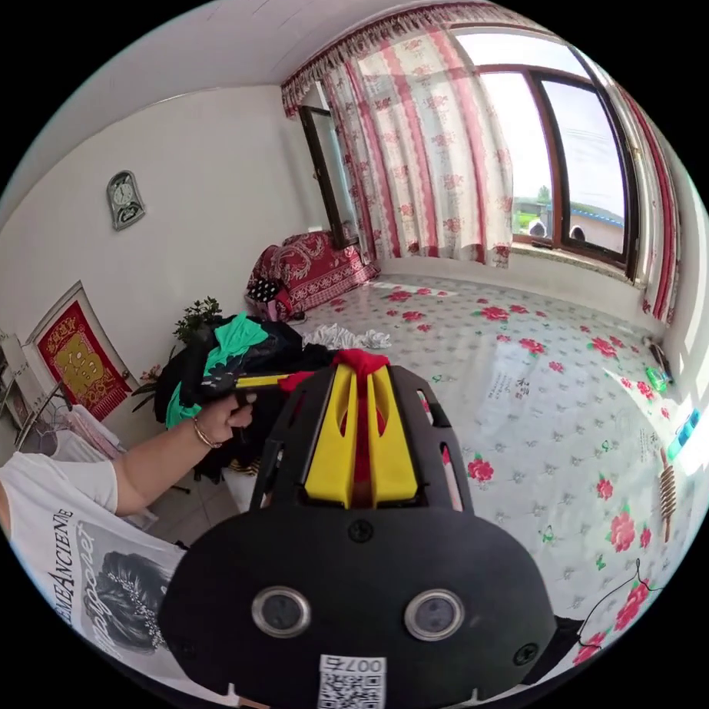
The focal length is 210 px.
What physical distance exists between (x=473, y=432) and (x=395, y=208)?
95.40 inches

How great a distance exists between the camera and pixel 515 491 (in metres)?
0.610

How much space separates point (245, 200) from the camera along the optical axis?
213.5cm

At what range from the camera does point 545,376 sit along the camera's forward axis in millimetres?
1021

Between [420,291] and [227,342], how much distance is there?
77.59 inches

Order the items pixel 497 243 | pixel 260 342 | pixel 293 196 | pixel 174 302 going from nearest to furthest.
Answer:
pixel 260 342
pixel 497 243
pixel 174 302
pixel 293 196

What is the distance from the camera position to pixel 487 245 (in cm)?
173.5

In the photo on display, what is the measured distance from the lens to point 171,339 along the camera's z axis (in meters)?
2.080

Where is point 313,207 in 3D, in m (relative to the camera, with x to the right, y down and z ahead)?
(-0.589, -2.135, 2.684)

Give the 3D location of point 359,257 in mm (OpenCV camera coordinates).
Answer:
(76, -1311, 2770)

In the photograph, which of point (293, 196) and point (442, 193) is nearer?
point (442, 193)

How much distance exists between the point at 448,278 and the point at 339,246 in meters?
1.402

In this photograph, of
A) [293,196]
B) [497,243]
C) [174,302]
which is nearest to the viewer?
[497,243]

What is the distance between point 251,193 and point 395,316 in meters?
2.429

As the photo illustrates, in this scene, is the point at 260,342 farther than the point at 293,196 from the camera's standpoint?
No

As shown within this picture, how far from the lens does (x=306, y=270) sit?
94.14 inches

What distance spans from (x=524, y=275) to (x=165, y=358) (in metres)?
4.143

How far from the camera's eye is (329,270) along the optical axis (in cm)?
258.1

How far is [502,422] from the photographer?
2.897 ft

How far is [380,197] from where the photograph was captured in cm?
215.8

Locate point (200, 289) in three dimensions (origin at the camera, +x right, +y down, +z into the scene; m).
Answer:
(-1.886, -0.811, 2.184)

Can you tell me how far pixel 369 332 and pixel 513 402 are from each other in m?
1.168
